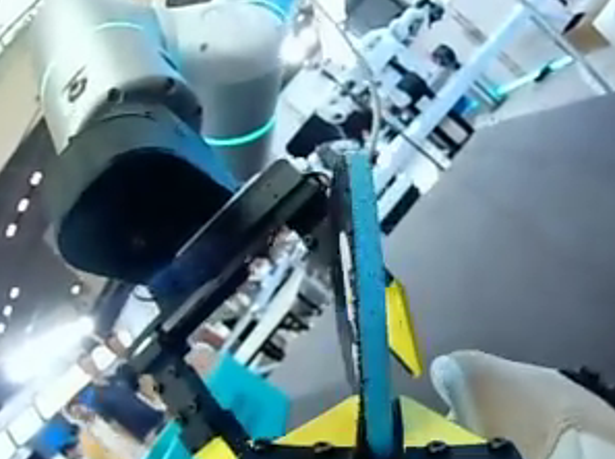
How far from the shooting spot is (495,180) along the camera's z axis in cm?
58.9

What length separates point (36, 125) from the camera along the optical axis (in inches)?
213.17

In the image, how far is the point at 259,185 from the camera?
0.201 m

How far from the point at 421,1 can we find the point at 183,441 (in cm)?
299.2

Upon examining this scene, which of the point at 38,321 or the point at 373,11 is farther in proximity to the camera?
the point at 38,321

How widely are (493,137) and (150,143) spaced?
75.1cm

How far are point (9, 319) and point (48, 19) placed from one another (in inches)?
297.11

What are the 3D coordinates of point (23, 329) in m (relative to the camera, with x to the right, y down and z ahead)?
(-4.709, 1.576, 5.942)

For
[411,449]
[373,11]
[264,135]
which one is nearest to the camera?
[411,449]

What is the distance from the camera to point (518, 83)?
13.518 ft

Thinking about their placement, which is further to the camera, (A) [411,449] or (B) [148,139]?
(B) [148,139]

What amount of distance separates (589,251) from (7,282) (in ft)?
25.293

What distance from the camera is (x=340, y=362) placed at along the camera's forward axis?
2.080 ft

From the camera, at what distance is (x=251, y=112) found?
36.1cm

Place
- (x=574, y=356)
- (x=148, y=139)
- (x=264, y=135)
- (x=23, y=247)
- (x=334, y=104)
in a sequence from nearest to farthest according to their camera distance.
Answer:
(x=148, y=139), (x=574, y=356), (x=264, y=135), (x=334, y=104), (x=23, y=247)

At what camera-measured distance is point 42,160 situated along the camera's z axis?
566.7cm

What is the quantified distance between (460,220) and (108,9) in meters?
0.532

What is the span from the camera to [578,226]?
1.044 ft

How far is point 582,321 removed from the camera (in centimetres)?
23.9

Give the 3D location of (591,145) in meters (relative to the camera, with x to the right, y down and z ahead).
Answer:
(0.296, -0.091, 0.386)

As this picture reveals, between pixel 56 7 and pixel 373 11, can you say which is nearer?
pixel 56 7

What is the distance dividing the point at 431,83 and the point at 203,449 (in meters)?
3.319

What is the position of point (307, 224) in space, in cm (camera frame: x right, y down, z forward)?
(0.0, -0.2, 20.0)
